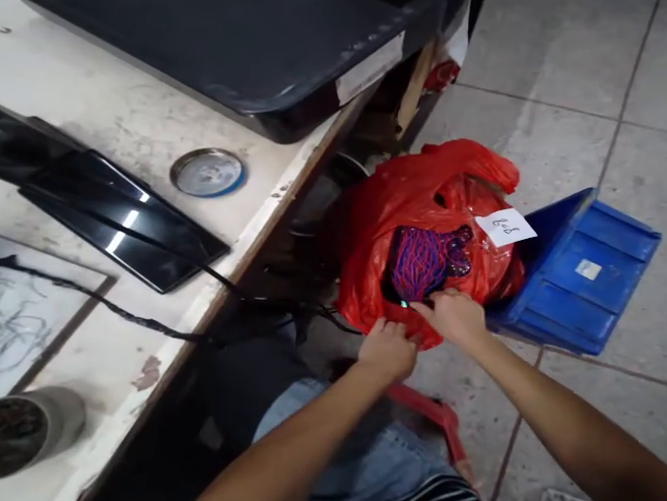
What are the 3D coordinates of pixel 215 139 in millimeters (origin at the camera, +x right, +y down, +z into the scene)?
(-119, -150, 342)

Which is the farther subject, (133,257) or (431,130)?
(431,130)

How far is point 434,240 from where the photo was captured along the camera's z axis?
0.507 meters

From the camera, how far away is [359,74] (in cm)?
30.0

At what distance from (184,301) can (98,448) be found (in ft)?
0.485

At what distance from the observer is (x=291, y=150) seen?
332mm

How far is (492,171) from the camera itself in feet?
1.677

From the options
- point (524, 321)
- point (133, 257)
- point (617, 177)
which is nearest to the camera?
point (133, 257)

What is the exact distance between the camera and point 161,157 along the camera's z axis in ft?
1.127

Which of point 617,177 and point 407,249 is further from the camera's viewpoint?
point 617,177

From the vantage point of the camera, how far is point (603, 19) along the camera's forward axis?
1068 mm

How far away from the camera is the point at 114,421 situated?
282mm

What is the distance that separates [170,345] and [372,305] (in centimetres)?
28.5

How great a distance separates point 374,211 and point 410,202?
0.198 feet

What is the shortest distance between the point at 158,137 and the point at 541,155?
115.3 cm

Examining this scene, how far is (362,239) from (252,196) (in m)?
0.209

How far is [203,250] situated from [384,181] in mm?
295

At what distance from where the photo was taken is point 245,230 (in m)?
0.309

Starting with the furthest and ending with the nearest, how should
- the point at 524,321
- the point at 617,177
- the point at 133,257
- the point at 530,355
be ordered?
the point at 617,177 → the point at 530,355 → the point at 524,321 → the point at 133,257

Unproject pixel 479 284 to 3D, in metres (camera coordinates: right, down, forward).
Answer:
(0.236, 0.072, 0.496)

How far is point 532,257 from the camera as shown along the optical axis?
55.1 cm

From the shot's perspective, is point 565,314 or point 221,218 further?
point 565,314

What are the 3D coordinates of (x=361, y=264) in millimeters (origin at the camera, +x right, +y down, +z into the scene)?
(45, 27, 487)
